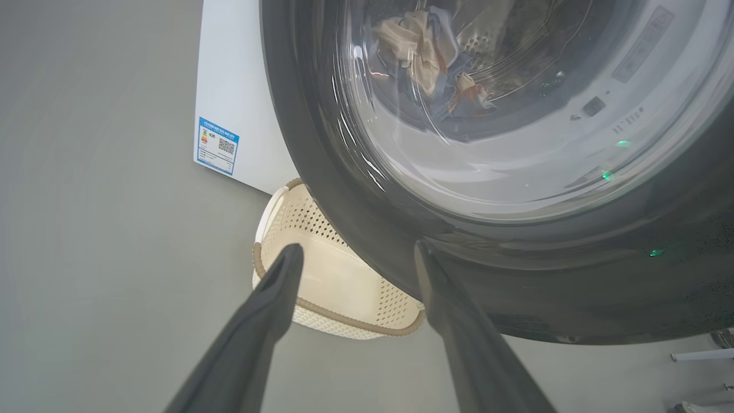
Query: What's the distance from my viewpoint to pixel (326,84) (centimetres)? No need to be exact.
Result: 34 cm
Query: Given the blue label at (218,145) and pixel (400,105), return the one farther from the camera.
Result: The blue label at (218,145)
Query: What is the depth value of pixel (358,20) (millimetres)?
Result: 333 mm
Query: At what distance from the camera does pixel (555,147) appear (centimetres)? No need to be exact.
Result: 40 cm
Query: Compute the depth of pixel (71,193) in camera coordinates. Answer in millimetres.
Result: 404 mm
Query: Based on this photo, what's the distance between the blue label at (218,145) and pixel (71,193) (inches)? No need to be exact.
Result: 9 in
